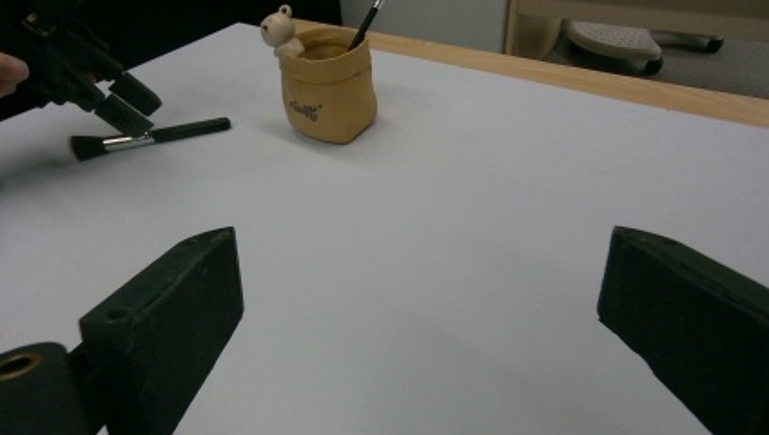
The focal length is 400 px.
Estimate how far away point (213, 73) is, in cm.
49.6
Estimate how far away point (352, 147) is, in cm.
34.4
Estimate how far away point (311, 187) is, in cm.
30.9
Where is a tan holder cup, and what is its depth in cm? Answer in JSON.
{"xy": [329, 98], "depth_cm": 31.9}
